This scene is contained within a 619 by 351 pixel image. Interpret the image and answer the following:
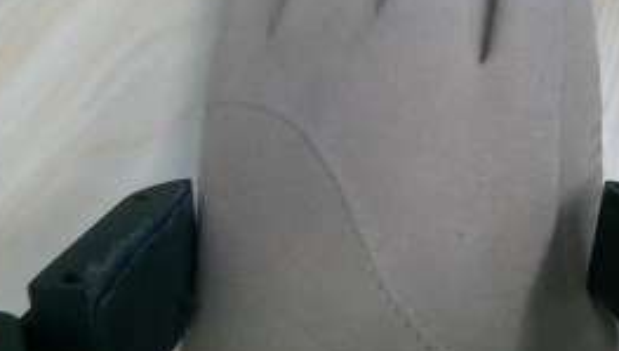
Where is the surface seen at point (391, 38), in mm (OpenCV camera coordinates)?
(20, -33, 122)

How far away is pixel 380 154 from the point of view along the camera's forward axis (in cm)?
10.6

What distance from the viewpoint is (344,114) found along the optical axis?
11.1cm

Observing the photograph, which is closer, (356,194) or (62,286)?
(62,286)

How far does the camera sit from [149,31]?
5.65 inches

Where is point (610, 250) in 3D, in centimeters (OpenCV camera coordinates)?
(5.4, 1.3, 8.7)

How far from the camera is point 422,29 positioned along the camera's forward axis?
12.3 cm

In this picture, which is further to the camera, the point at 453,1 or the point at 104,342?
the point at 453,1

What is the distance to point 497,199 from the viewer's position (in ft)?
0.330

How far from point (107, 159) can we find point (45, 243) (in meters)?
0.024

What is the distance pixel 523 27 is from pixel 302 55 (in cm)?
5.5

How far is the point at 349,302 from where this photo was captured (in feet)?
0.312

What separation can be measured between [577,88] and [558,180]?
2.7 cm

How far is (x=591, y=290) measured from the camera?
93mm

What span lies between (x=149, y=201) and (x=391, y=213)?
45mm

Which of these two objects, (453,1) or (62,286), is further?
(453,1)

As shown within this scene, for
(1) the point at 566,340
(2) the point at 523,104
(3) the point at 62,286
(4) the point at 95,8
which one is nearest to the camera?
(3) the point at 62,286

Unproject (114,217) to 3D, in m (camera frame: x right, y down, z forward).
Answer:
(-0.031, 0.007, 0.083)

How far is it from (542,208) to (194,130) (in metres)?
0.081

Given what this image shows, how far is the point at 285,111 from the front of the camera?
11.3 centimetres

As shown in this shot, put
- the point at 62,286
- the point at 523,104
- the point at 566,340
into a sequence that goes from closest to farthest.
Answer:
1. the point at 62,286
2. the point at 566,340
3. the point at 523,104

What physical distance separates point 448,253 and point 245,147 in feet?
0.155

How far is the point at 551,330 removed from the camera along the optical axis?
91mm
